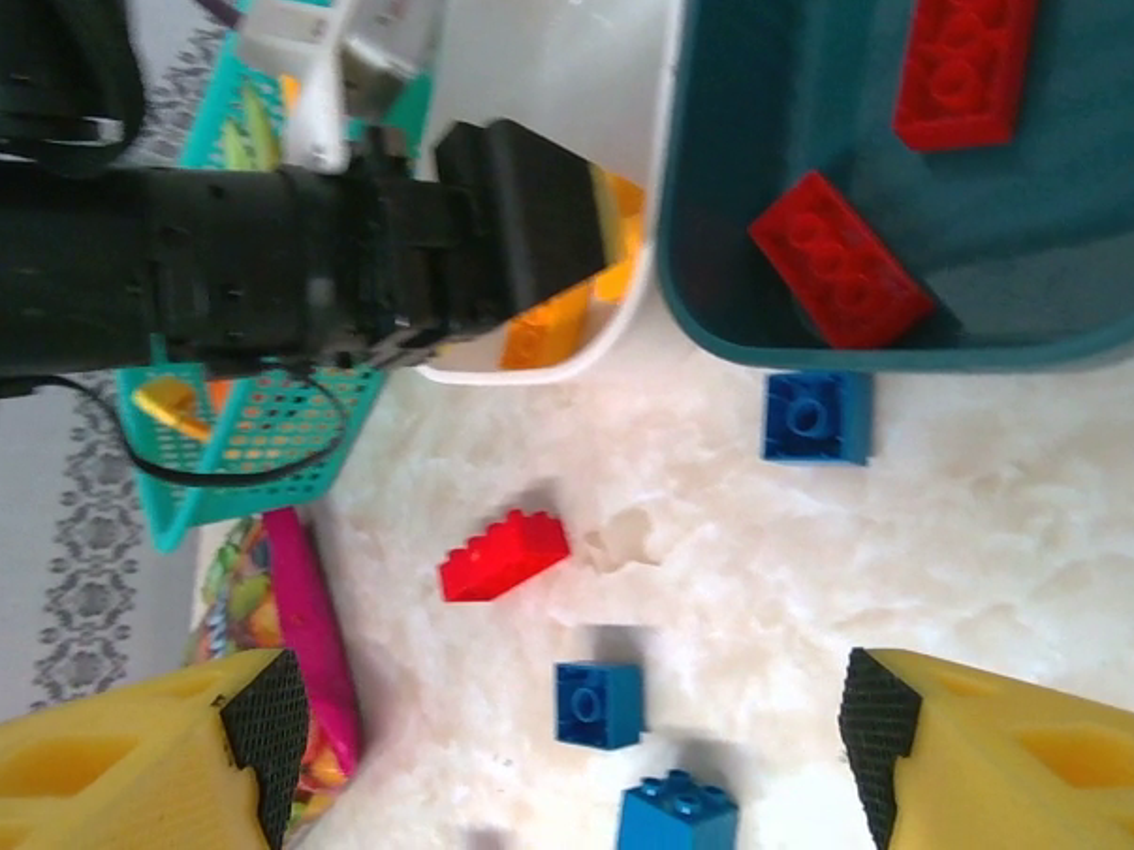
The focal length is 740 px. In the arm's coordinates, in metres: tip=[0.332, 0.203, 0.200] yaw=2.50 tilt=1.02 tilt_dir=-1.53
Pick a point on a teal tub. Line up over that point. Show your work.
Teal tub: at (798, 61)
Spot straight below the gripper: (1020, 640)
Offset right in the image ≈ -0.042 m
Offset up in the image ≈ 0.223 m
Image right, in the arm's axes = (cos(yaw), sin(yaw)) = (cos(2.50), sin(2.50)) = (-0.801, 0.598)
Image up, in the arm's axes = (-sin(yaw), cos(yaw)) = (-0.598, -0.801)
Move = offset right × image right + offset up × image up = -0.042 × (-0.801, 0.598) + 0.223 × (-0.598, -0.801) = (-0.100, -0.204) m
Target = tip + move = (0.332, 0.203) + (-0.100, -0.204) = (0.232, -0.001) m
Distance to move = √((-0.100)² + (-0.204)²) = 0.227 m
Lined up already (within 0.02 m)? 0.227 ≥ 0.02, so no
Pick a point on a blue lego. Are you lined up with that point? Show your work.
Blue lego: at (600, 704)
Spot straight below the gripper: (1020, 640)
Offset right in the image ≈ -0.152 m
Offset up in the image ≈ -0.027 m
Image right, in the arm's axes = (cos(yaw), sin(yaw)) = (cos(2.50), sin(2.50)) = (-0.801, 0.598)
Image up, in the arm's axes = (-sin(yaw), cos(yaw)) = (-0.598, -0.801)
Move = offset right × image right + offset up × image up = -0.152 × (-0.801, 0.598) + (-0.027) × (-0.598, -0.801) = (0.138, -0.069) m
Target = tip + move = (0.332, 0.203) + (0.138, -0.069) = (0.470, 0.134) m
Distance to move = √(0.138² + (-0.069)²) = 0.154 m
Lined up (within 0.02 m)? 0.154 ≥ 0.02, so no
